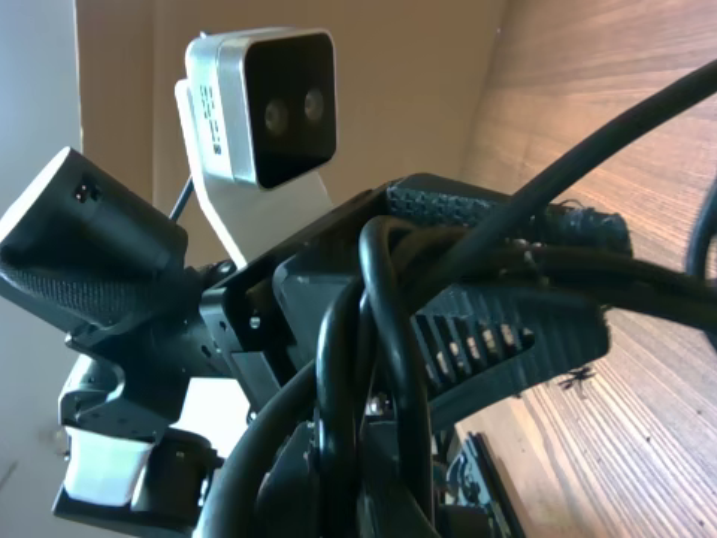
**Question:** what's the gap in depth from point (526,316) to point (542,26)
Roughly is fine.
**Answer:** ~58 centimeters

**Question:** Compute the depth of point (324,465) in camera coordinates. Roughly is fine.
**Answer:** ~8 centimeters

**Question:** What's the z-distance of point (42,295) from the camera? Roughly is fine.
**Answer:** ~18 centimeters

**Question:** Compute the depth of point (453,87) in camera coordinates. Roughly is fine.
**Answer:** ~88 centimeters

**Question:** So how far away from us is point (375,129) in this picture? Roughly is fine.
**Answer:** ~91 centimeters

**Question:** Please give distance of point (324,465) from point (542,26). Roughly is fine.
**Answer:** ~76 centimeters

